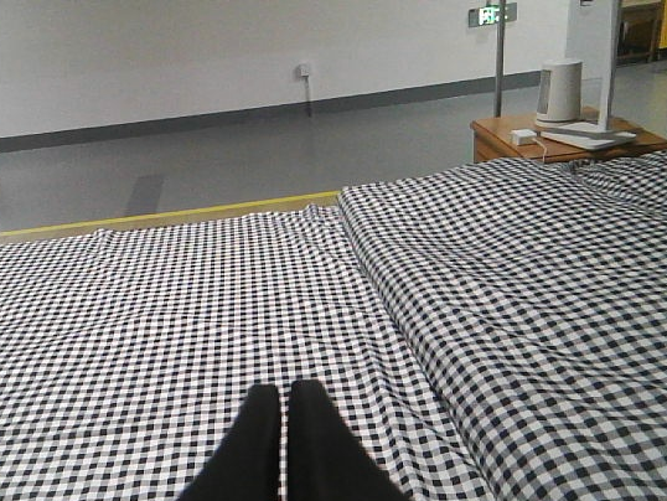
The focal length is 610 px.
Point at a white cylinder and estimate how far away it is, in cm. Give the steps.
Pixel: (562, 75)
Endpoints: (558, 122), (560, 60)
Apparent span = sqrt((560 - 558)^2 + (122 - 60)^2) = 62 px
Actual span ≈ 17.7 cm
Depth = focal length * actual span / apparent span = 610 * 17.7 / 62 = 174.1 cm
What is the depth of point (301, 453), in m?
0.10
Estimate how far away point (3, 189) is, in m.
3.71
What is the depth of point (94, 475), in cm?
74.0
